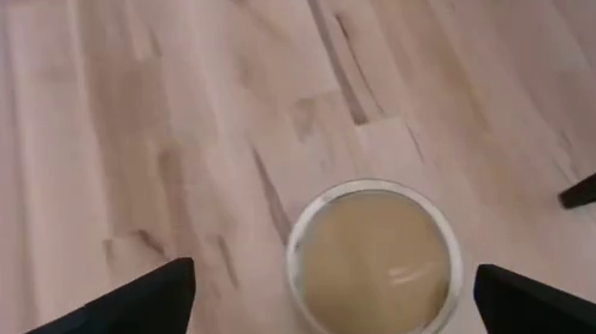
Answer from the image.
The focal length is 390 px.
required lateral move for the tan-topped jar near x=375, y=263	Right
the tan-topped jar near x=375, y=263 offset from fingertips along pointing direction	0.7 in
